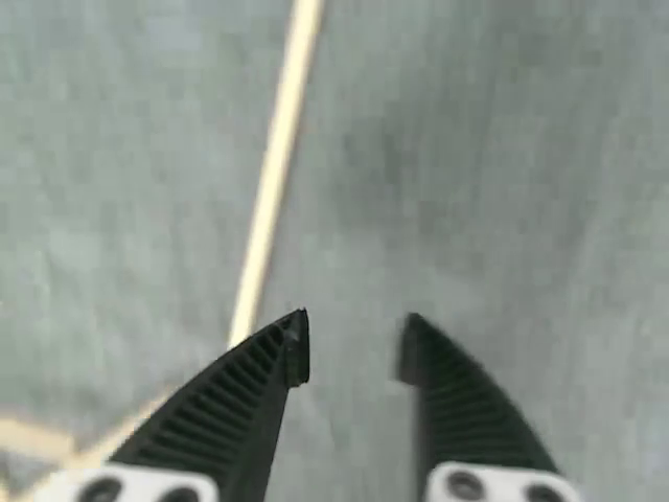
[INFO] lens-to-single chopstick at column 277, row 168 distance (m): 0.15
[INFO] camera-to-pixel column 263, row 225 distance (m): 0.16
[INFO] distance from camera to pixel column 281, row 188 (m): 0.15
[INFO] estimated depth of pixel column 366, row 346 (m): 0.17
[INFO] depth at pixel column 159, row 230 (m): 0.16
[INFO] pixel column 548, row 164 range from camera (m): 0.16
